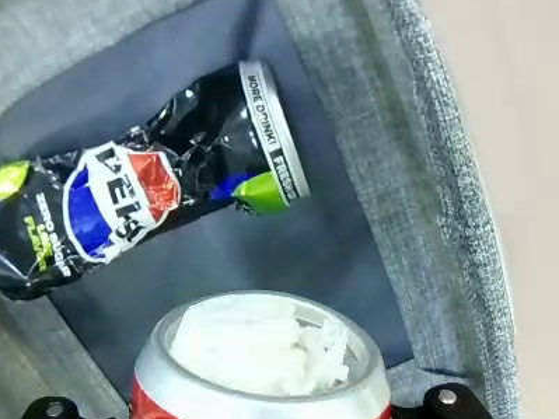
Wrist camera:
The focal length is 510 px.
From where this photo was taken, how far away is pixel (x=137, y=328) in cm? Digits only.
=> 24.6
What is the depth value of pixel (x=465, y=231) in cm? Digits only.
=> 15.4
Depth to pixel (x=31, y=258), please. (in cm) Digits only.
=> 17.5
How far is pixel (x=137, y=328) to pixel (x=31, y=258) in cm? Digits only.
=> 8.6
Is pixel (x=98, y=153) or pixel (x=526, y=341) the nearer one?
=> pixel (x=98, y=153)
From this vantage point, how far off is pixel (x=332, y=87) in cm? Digits only.
=> 20.1
